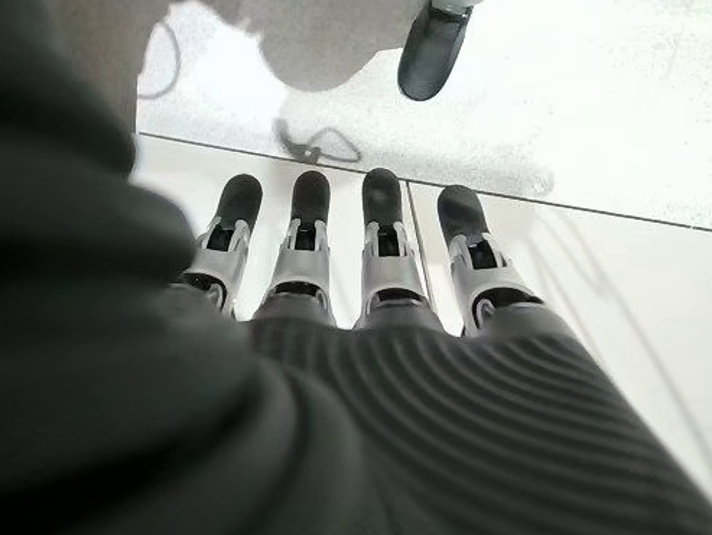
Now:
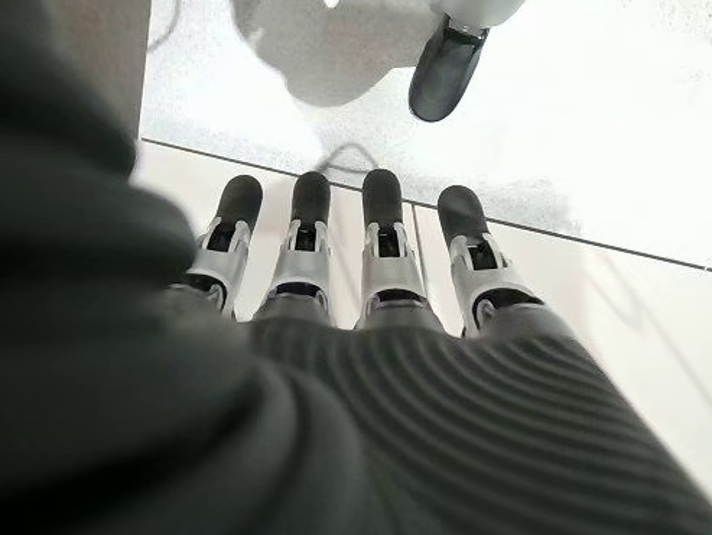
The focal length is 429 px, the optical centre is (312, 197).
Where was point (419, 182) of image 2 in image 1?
[412, 161]
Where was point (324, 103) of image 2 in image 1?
[315, 88]
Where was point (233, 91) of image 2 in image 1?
[226, 81]
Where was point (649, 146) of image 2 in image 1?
[631, 113]
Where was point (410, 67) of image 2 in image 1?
[398, 48]
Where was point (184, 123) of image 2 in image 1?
[179, 115]
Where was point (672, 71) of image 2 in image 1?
[651, 39]
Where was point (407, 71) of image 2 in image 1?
[395, 52]
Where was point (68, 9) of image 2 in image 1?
[57, 7]
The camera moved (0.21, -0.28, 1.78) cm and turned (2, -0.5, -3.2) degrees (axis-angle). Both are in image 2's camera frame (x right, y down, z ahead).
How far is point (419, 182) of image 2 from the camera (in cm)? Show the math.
Same point in image 1: (412, 161)
Lens distortion: small
With the camera's turn undone = (412, 161) rotated by (-2, 0.5, 3.2) degrees = (417, 182)
Parallax in x = 417 - 419 = -2 px, too small to triangulate
Depth ≈ 55.2 cm
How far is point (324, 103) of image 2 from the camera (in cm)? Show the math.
Same point in image 1: (315, 88)
Lens distortion: small
With the camera's turn undone = (315, 88) rotated by (-2, 0.5, 3.2) degrees = (324, 104)
Parallax in y = 104 - 103 = 1 px, too small to triangulate
Depth ≈ 55.4 cm
